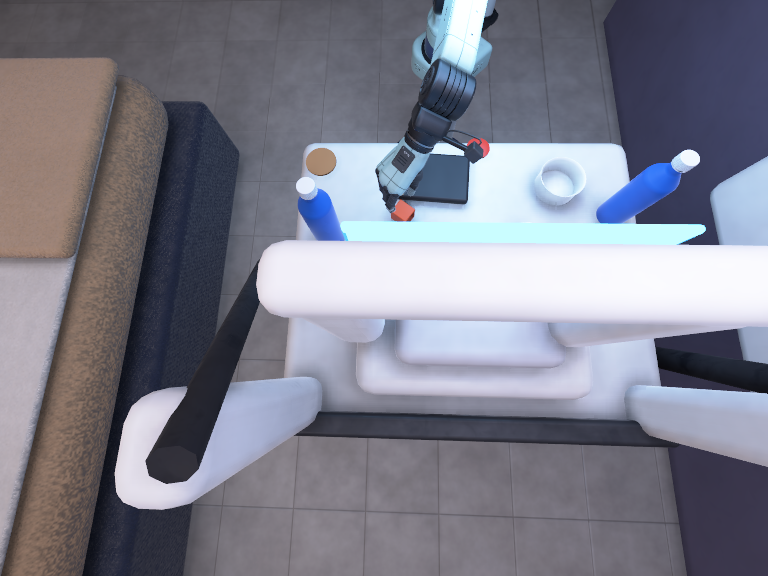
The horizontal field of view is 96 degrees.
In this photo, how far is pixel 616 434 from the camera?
69.7 centimetres

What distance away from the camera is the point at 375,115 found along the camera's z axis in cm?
203.9

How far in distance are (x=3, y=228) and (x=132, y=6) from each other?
7.030ft

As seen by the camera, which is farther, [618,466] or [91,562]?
[618,466]

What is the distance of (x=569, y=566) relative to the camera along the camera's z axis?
1.491 meters

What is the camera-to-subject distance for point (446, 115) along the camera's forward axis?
1.922 ft

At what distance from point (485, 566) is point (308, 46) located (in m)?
2.956

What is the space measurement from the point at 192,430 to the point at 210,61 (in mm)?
2615

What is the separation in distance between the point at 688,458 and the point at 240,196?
2493mm

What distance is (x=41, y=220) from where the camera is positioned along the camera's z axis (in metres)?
1.063

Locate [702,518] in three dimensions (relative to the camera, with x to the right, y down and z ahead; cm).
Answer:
(129.4, 93.6, 140.1)

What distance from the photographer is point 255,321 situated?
1779 millimetres

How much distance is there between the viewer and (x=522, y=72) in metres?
2.076

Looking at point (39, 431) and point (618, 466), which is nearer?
point (39, 431)

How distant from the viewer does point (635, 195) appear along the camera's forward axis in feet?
2.337

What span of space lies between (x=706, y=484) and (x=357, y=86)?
2580 mm

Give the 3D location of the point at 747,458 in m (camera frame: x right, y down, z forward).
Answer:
(0.523, 0.245, 0.496)

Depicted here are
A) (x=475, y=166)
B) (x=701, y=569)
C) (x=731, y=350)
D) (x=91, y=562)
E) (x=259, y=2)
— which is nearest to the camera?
(x=475, y=166)

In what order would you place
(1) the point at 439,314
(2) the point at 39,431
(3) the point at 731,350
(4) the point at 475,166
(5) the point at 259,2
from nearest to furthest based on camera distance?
1. (1) the point at 439,314
2. (4) the point at 475,166
3. (2) the point at 39,431
4. (3) the point at 731,350
5. (5) the point at 259,2

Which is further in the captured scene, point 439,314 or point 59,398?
point 59,398

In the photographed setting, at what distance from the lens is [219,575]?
152.3 centimetres

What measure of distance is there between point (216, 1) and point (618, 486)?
11.808 ft

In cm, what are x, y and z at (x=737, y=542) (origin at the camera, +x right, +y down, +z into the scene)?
(128.9, 92.8, 125.8)
